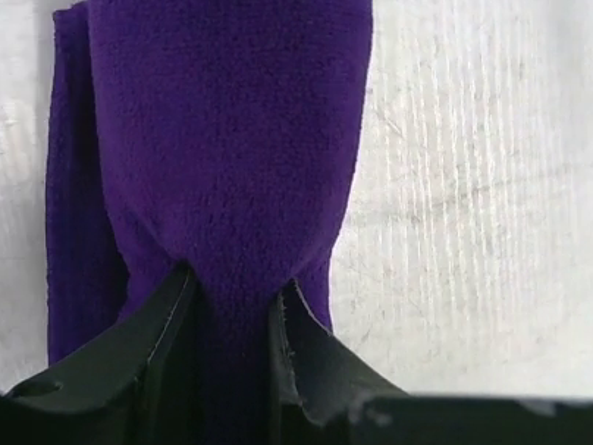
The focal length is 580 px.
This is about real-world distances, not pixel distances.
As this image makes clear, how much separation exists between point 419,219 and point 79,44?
129 millimetres

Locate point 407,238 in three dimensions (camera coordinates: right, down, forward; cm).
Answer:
(4.0, 0.6, 21.2)

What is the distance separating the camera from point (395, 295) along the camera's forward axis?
0.215m

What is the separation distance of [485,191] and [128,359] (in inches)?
6.66

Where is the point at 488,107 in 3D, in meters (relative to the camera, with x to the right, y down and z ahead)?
(0.070, -0.042, 0.215)

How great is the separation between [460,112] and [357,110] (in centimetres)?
9.2

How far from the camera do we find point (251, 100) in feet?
0.391

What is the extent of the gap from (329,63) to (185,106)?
3.2 cm

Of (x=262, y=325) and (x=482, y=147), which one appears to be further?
(x=482, y=147)

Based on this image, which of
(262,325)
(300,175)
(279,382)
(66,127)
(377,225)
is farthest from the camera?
(377,225)

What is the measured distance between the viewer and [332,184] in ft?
0.424

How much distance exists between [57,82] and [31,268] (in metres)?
0.057

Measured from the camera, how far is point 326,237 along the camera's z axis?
13.4 cm

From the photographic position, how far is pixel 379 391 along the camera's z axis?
0.075 metres

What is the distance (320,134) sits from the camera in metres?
0.124

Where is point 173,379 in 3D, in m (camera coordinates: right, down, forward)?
(-0.017, 0.021, 0.077)

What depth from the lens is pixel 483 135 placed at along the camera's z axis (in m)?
0.217

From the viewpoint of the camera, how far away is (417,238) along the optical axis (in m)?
0.214

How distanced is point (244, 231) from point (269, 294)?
1.5 centimetres

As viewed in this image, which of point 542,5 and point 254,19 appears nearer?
point 254,19

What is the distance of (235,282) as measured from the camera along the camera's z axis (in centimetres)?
12.4

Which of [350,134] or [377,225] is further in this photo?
[377,225]

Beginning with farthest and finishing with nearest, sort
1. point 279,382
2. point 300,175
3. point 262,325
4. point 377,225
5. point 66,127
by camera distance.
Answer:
1. point 377,225
2. point 66,127
3. point 300,175
4. point 262,325
5. point 279,382
